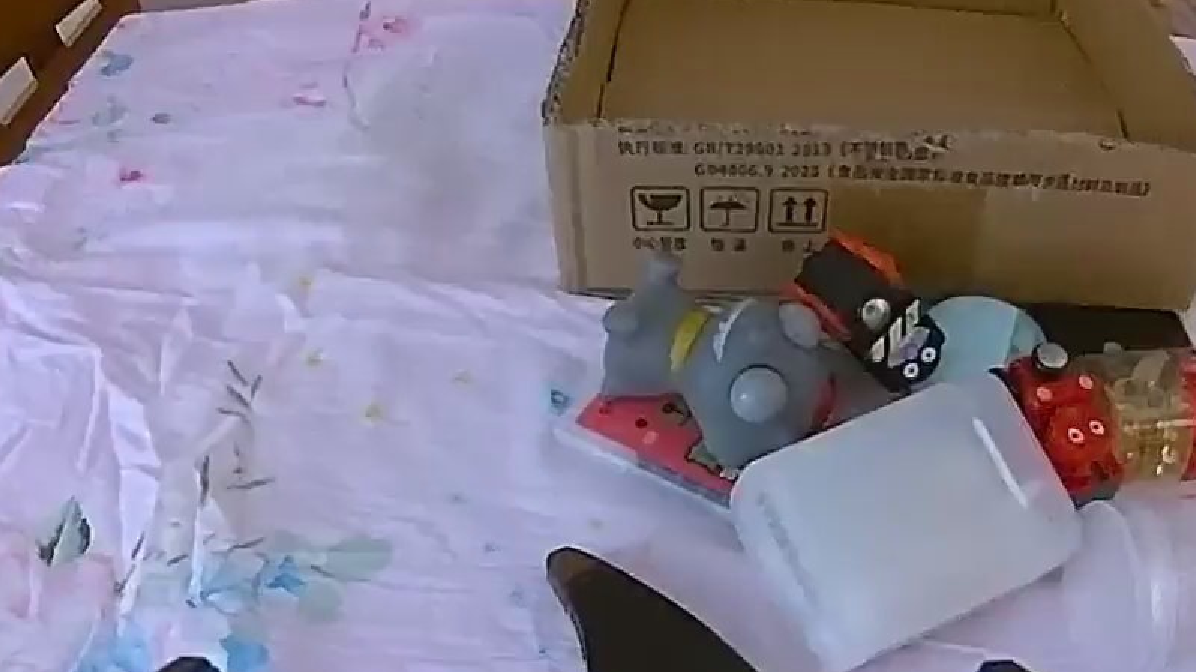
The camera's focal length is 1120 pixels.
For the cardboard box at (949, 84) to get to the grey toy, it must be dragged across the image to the left.
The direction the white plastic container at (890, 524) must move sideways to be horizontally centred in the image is left.
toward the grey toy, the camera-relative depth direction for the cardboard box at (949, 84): closer
